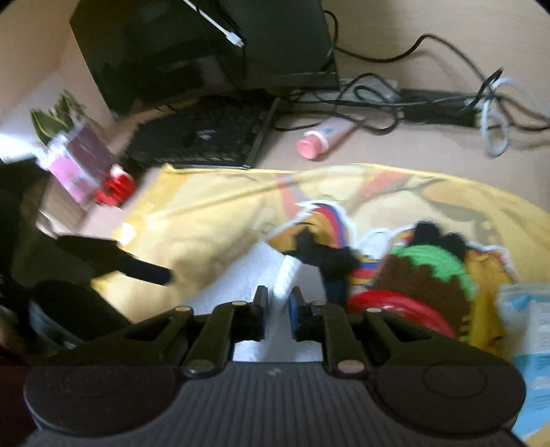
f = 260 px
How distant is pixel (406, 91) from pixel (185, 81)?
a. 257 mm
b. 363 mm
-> b
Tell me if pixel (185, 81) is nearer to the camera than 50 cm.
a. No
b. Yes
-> b
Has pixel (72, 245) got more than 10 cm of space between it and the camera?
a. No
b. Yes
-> b
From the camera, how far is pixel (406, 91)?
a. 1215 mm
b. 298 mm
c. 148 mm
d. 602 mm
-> b
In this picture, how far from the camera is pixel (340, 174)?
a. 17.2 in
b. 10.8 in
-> b
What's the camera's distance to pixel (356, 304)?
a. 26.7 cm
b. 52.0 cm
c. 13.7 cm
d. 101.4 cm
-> c
